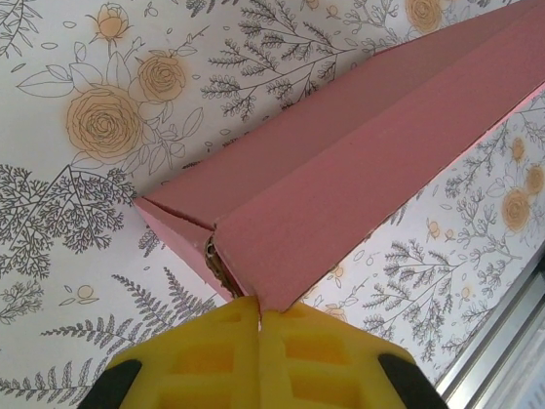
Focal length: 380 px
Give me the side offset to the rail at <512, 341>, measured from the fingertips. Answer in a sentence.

The lateral offset of the rail at <512, 341> from the gripper fingertips is 9.4in right.

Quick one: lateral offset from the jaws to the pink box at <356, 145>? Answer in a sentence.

The left/right gap between the gripper fingers and the pink box at <356, 145> measures 1.1in right.

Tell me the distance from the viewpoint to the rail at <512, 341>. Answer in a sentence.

The z-distance from the camera to the rail at <512, 341> is 13.7in.

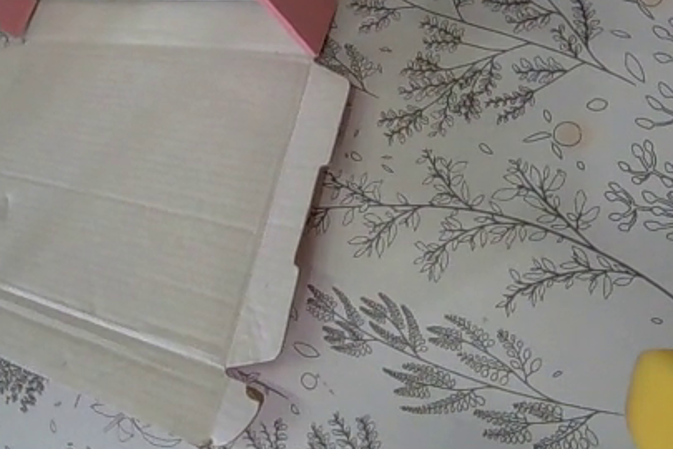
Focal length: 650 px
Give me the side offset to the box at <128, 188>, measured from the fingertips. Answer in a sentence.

The lateral offset of the box at <128, 188> from the gripper fingertips is 3.0in left.

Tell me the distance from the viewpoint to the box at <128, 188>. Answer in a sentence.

The z-distance from the camera to the box at <128, 188> is 11.5in.

